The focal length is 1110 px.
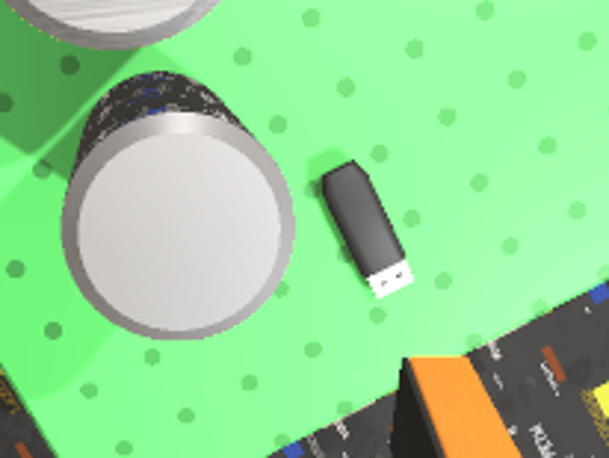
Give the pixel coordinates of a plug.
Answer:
[365,229]

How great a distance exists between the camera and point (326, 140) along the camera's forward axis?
1.255 feet

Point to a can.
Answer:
(175, 211)

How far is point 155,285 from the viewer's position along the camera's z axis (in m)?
0.246

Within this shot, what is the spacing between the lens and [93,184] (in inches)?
9.41

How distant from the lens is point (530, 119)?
15.45 inches
